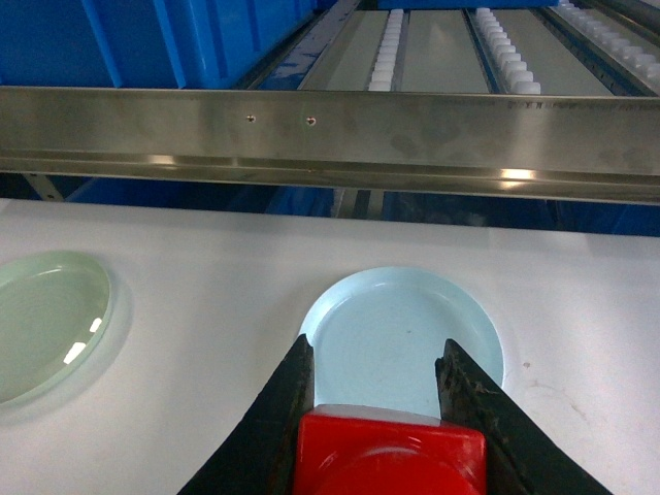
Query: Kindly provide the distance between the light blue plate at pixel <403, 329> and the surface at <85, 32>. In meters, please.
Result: 0.390 m
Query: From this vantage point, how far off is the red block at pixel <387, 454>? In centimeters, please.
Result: 6.7 cm
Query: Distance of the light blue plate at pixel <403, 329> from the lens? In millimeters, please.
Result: 402 mm
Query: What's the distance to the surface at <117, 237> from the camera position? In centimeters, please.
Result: 51.6 cm
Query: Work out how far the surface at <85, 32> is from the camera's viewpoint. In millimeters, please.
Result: 352 mm
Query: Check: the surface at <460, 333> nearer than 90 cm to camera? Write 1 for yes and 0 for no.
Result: 1
